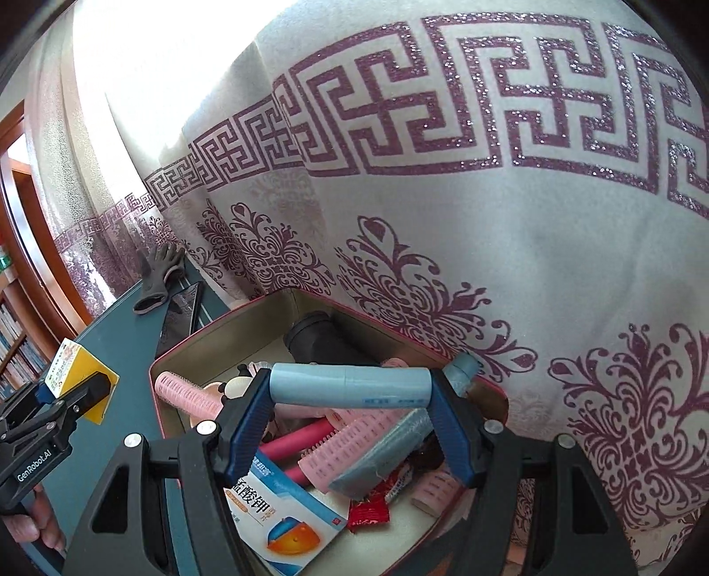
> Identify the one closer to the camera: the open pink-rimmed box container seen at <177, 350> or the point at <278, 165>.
The point at <278, 165>
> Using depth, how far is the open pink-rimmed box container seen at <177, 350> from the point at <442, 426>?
Roughly 23.9cm
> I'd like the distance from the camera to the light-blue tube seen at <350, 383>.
Roughly 10.8cm
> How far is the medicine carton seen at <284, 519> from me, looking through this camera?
Roughly 11.9cm
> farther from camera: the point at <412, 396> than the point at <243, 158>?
No
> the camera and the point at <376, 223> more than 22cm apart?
No
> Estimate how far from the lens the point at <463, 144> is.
Roughly 6.4cm
